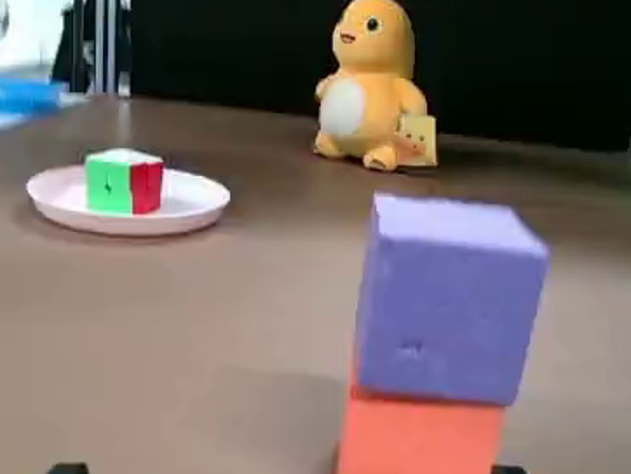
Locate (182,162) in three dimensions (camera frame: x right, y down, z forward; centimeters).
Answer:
(-17.0, -9.5, 87.5)

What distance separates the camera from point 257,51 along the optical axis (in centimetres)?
143.0

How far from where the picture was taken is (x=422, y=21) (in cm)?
140.2

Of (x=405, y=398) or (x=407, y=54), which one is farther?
(x=407, y=54)

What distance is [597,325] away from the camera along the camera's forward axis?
0.503 m

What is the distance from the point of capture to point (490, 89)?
1.443 m

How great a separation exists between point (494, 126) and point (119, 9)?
824 mm

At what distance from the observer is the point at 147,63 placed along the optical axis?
1450mm

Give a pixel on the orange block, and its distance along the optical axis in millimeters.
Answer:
(419,460), 260 millimeters

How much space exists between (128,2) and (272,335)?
118.3cm

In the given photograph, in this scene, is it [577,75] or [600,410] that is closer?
[600,410]

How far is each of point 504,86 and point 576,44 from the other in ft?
0.547

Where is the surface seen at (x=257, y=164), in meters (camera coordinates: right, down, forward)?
(-0.078, -0.097, 0.915)

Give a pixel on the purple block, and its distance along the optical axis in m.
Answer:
[448,298], 0.238 m

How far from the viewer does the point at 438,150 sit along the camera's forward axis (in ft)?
3.987

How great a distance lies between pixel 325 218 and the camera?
703 millimetres

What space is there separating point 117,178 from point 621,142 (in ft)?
4.004

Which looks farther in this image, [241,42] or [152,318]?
[241,42]

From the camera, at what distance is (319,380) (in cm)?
37.6
